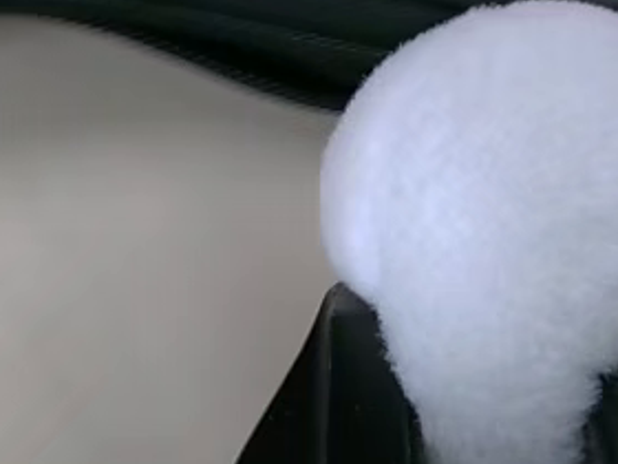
Give me the depth of the white fluffy pompom charm at (524, 244). Use inches.
about 2.6 inches

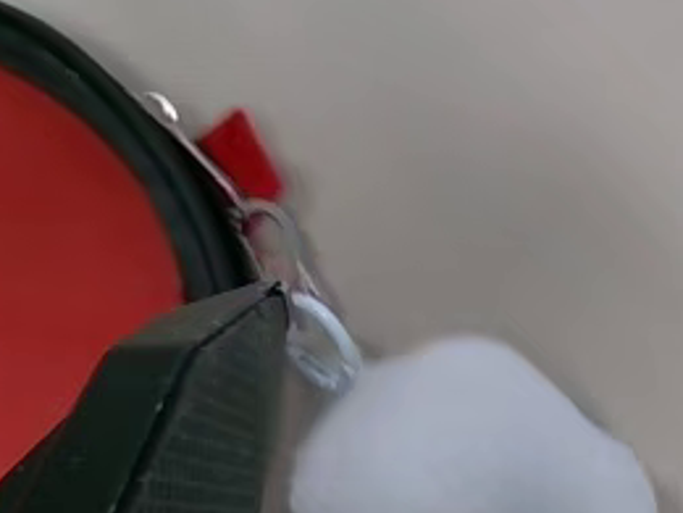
Give me the depth of the surface at (337, 327). Use inches.
about 8.6 inches

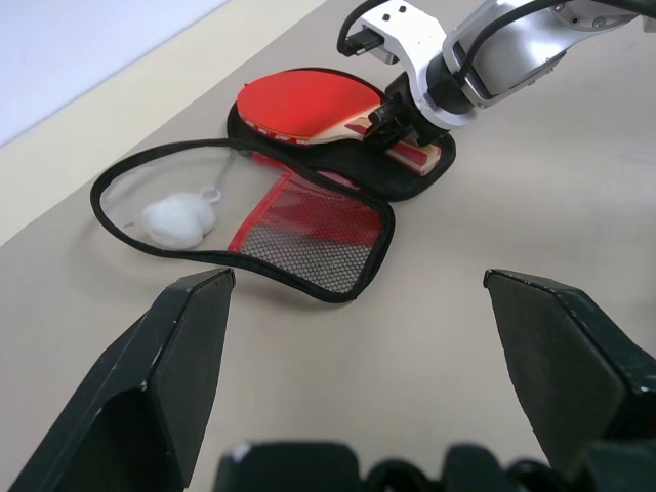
Give me the depth of the open case at (256, 220). Use inches.
about 14.2 inches

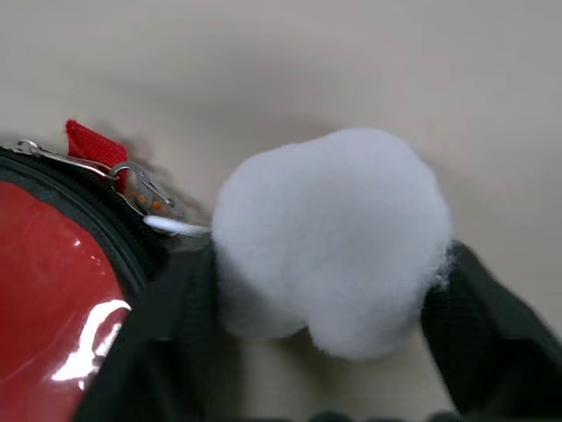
Give me the depth of the white pompom at (329, 234). Use inches.
about 3.0 inches

